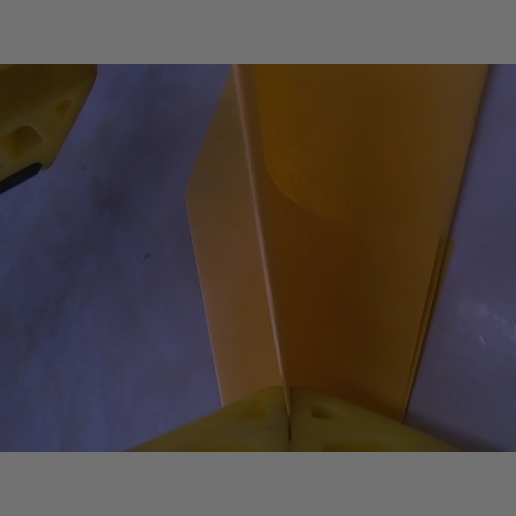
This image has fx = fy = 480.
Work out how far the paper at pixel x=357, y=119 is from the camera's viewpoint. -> 11.0 cm.
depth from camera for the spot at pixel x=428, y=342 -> 9.1 cm.
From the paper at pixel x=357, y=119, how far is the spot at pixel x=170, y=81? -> 11.9 cm.
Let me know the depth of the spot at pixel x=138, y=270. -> 17.8 cm.
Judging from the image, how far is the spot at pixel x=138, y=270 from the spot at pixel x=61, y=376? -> 6.0 cm.
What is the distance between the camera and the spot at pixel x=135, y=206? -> 19.3 cm.
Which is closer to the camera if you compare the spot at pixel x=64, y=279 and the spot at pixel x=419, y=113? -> The spot at pixel x=419, y=113.
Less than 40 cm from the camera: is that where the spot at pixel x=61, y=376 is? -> Yes.
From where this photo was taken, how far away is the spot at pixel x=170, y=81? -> 20.2 cm.
